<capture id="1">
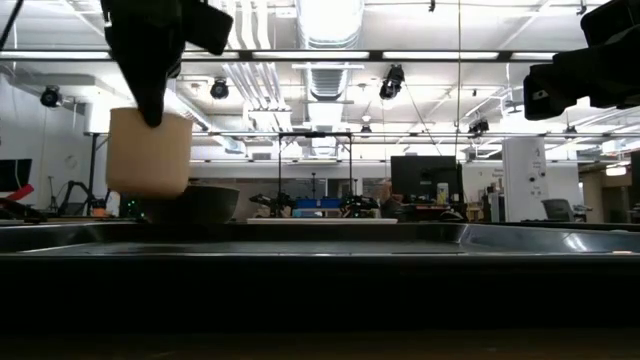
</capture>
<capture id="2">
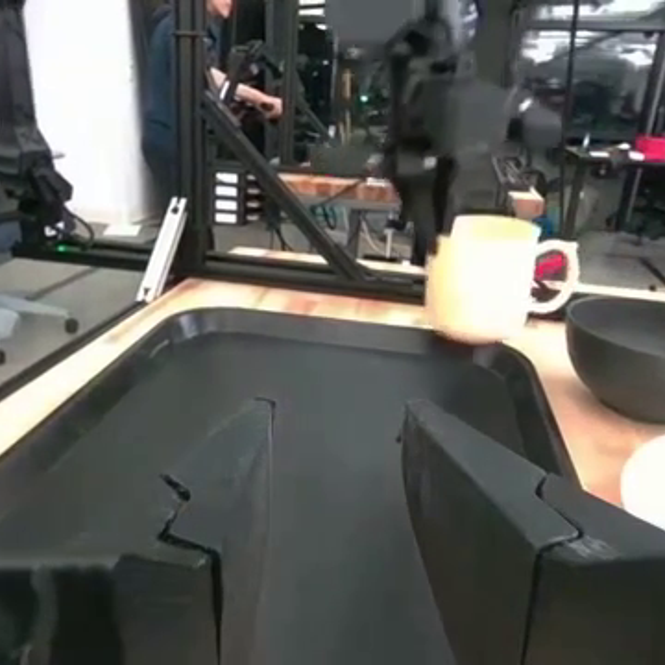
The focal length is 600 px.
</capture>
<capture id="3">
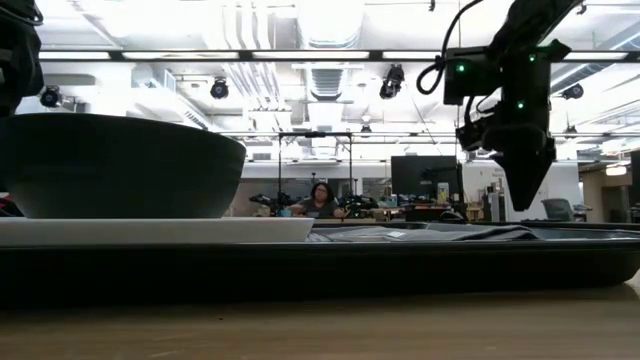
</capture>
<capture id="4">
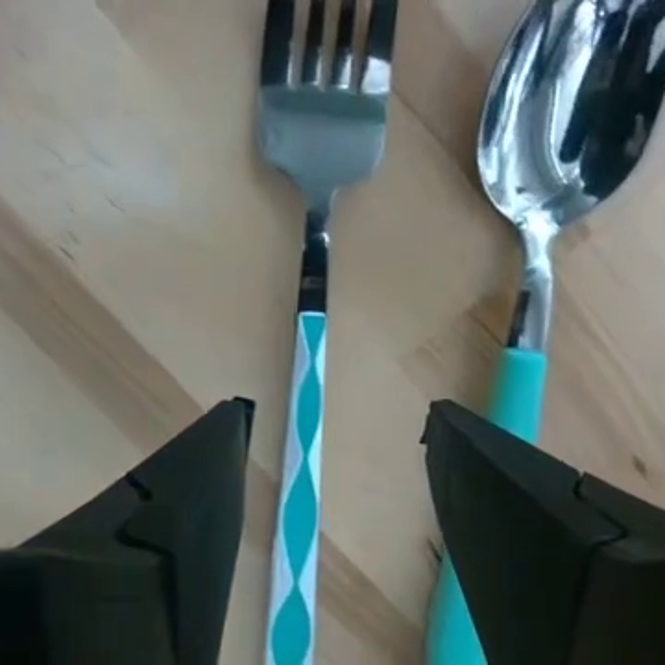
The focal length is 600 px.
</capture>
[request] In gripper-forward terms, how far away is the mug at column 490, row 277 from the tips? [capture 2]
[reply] ~0.39 m.
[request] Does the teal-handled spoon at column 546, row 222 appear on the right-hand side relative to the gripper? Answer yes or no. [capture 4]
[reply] Yes.
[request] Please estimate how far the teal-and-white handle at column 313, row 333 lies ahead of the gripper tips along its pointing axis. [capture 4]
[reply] ~0.03 m.
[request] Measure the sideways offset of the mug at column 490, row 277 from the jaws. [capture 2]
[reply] Right 0.15 m.
